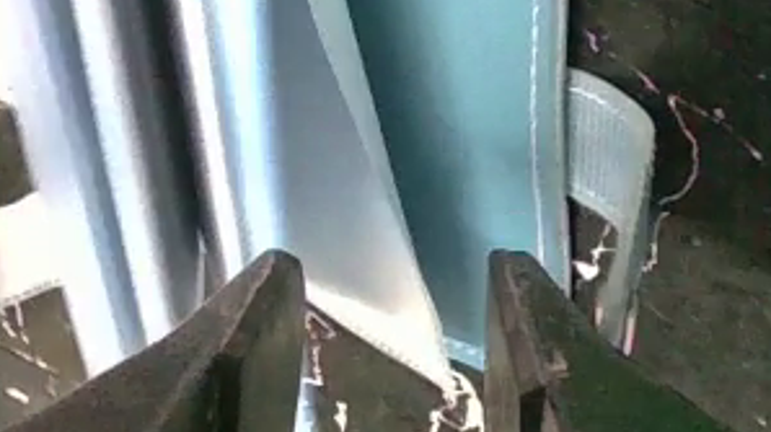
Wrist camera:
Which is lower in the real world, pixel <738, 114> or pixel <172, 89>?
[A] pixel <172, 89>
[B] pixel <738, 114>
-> [B] pixel <738, 114>
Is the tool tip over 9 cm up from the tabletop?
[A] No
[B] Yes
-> [A] No
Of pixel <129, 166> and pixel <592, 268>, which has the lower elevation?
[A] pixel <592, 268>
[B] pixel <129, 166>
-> [A] pixel <592, 268>
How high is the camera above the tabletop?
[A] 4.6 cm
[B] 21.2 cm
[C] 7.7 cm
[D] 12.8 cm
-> [D] 12.8 cm
